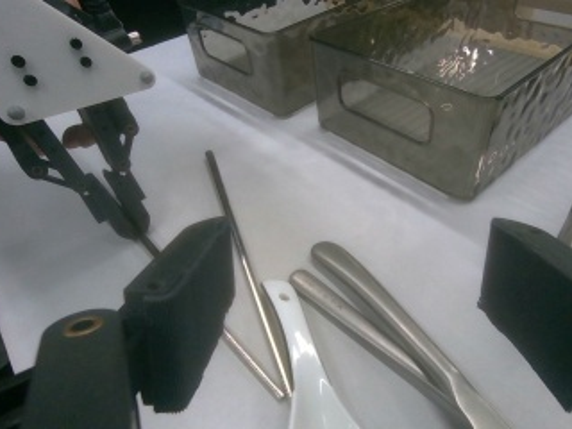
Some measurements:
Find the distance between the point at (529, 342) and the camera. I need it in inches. about 3.1 inches
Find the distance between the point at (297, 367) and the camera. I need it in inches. about 7.3 inches
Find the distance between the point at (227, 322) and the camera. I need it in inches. about 8.4 inches
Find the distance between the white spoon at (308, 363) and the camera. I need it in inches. about 7.3 inches
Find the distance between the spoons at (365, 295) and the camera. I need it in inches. about 8.2 inches
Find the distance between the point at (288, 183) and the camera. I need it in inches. about 11.3 inches
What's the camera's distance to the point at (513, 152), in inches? about 10.1 inches
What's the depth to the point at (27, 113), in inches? about 6.4 inches
